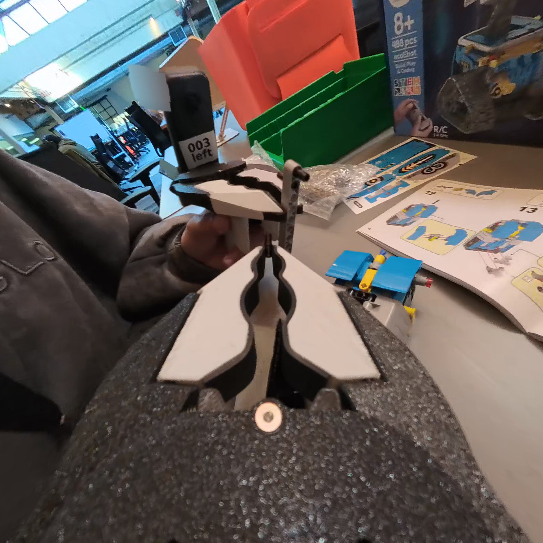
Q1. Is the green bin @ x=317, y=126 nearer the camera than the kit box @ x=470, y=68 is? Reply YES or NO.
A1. NO

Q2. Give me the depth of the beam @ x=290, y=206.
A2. 14.2 cm from the camera.

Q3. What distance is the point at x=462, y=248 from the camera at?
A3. It's roughly 21.0 cm from the lens.

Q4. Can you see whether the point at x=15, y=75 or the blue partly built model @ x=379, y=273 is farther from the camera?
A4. That's the point at x=15, y=75.

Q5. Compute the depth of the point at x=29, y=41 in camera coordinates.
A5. Roughly 403.6 cm.

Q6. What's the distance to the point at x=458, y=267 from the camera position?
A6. Somewhere near 19.8 cm.

